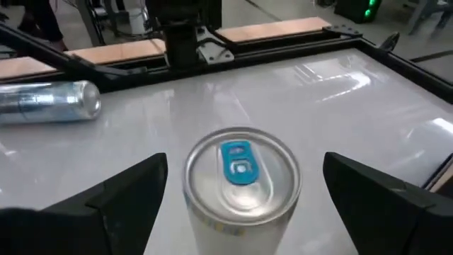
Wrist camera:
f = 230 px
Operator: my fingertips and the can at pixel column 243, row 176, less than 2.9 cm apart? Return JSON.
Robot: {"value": true}
